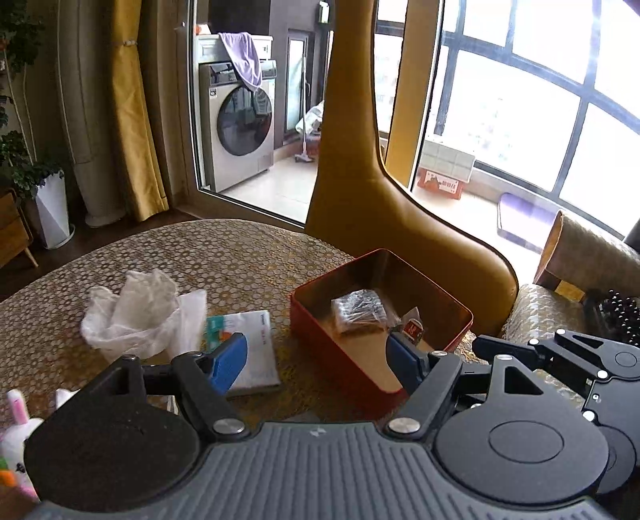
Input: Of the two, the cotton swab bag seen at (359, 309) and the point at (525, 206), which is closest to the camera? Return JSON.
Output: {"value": "cotton swab bag seen at (359, 309)"}
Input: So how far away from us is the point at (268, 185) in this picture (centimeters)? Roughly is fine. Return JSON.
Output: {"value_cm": 197}
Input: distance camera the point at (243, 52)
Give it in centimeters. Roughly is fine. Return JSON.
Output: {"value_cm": 139}
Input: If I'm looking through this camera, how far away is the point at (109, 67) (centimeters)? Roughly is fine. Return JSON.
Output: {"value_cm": 89}
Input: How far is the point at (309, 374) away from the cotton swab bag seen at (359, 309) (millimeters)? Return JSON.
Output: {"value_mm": 108}
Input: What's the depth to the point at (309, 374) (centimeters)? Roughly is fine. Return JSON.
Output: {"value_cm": 35}
